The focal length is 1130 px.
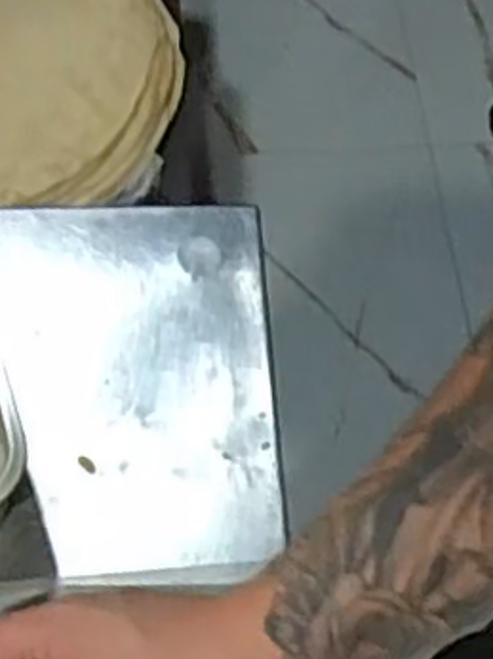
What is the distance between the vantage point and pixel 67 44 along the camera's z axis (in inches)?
27.32

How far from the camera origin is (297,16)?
5.521 feet

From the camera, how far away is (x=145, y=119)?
0.683 m

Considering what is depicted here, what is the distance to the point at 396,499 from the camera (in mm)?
392

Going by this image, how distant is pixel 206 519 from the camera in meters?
0.546

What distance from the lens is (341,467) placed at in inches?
52.43

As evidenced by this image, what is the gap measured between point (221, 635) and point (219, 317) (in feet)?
0.700

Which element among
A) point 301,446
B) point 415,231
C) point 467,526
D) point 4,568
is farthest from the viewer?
point 415,231

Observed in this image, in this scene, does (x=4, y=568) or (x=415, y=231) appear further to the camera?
(x=415, y=231)

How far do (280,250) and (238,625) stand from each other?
1085 millimetres

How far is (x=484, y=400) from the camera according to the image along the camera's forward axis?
38.8 cm

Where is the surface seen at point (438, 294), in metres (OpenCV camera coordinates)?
(0.251, -0.046, 1.498)

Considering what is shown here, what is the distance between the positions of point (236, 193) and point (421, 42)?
39.1 cm

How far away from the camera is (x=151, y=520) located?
0.543 meters

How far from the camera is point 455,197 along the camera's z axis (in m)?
1.584

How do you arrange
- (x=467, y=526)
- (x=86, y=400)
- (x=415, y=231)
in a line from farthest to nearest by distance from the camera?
(x=415, y=231), (x=86, y=400), (x=467, y=526)

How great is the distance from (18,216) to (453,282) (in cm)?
99.6

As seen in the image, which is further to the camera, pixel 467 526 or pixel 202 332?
pixel 202 332

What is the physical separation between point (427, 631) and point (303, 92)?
1297 mm

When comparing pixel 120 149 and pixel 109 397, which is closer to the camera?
pixel 109 397

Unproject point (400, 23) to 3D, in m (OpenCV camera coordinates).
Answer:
(0.228, -0.453, 1.695)

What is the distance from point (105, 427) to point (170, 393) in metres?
0.037

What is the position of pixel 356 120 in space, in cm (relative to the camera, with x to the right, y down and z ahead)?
(15.6, -29.5, 161.5)
